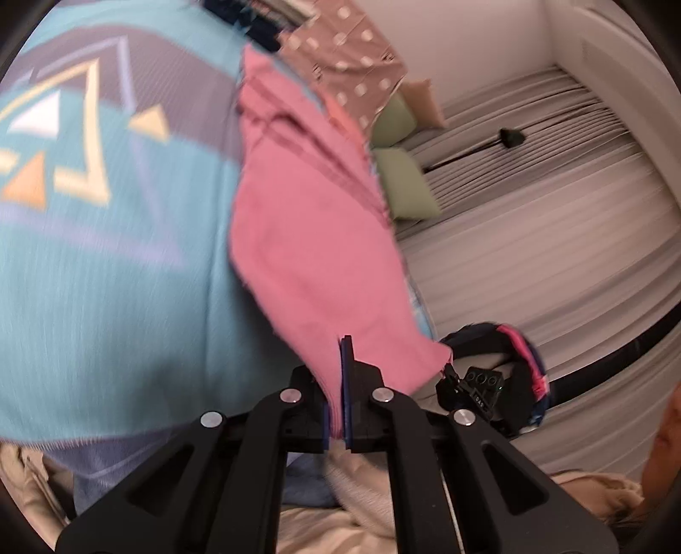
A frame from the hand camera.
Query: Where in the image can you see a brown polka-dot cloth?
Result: (353, 73)
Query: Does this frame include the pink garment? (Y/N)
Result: Y.
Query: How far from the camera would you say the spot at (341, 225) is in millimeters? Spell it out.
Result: Three hundred thirteen millimetres.
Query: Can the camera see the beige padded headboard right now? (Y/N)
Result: N.
